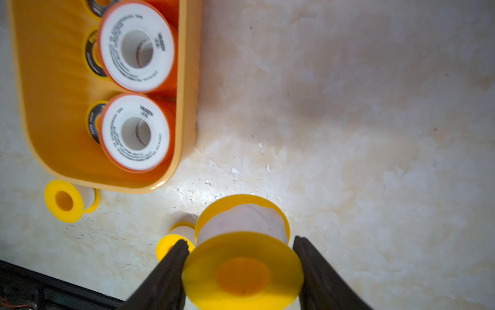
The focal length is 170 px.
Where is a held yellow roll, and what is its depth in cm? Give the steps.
Location: (242, 277)
Edge pixels: (192, 252), (294, 252)
Span in the image = 294 − 192 = 102 px
Physical span ≈ 4.6 cm
Distance from the camera = focal length × physical span / span in the image = 170 × 4.6 / 102 = 7.7 cm
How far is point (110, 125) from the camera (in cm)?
17.1
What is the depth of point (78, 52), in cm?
19.8
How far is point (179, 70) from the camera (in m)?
0.141
